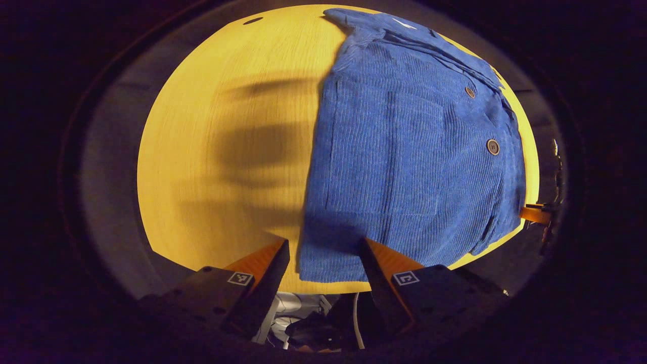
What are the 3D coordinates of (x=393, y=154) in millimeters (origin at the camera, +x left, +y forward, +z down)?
(-64, 136, -33)

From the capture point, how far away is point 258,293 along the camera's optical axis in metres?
0.07

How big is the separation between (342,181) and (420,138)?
0.10m

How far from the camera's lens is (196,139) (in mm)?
134

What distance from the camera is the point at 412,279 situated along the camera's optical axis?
6.5cm

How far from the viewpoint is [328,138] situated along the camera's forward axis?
0.14m

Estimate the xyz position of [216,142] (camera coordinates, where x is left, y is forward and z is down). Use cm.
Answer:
(11.0, 13.6, -5.2)

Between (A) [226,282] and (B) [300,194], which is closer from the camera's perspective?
(A) [226,282]

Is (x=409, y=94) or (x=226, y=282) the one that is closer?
(x=226, y=282)

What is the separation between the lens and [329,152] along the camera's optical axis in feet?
0.45

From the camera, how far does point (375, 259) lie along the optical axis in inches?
4.06

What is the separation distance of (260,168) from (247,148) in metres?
0.03

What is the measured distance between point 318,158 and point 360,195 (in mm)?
52

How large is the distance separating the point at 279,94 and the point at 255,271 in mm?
172

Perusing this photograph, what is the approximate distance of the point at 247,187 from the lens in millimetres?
141

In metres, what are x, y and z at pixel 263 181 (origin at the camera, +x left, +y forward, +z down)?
(0.054, 0.141, -0.005)

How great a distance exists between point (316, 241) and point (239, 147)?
127mm

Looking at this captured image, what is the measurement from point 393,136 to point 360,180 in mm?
57

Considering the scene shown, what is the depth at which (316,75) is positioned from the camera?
130 millimetres

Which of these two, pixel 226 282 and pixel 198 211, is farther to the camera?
pixel 198 211

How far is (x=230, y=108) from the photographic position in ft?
0.43
